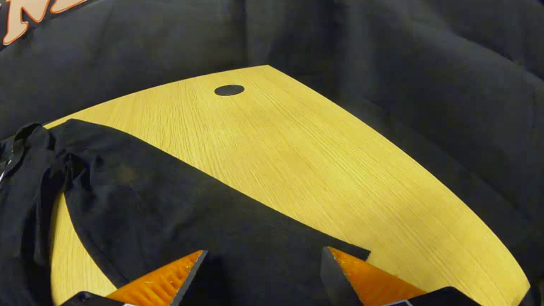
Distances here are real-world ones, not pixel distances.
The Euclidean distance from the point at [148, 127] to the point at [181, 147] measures 91 millimeters.
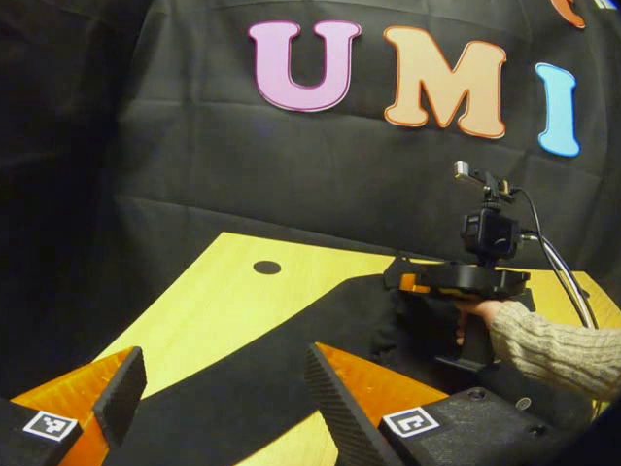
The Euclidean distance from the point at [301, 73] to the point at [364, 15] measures 266 millimeters.
